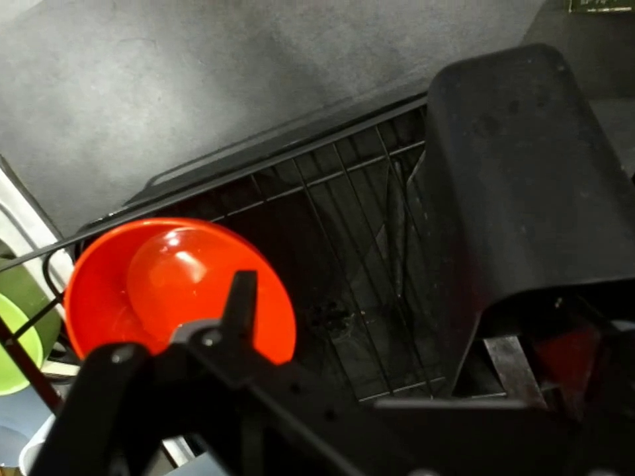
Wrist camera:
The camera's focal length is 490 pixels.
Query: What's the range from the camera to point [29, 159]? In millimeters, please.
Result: 352
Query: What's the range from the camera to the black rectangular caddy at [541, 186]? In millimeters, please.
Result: 147
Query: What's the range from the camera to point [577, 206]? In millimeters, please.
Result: 142
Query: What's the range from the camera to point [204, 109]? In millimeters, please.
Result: 335
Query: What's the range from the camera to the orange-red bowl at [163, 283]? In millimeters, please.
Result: 331
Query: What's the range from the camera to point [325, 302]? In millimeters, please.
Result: 362
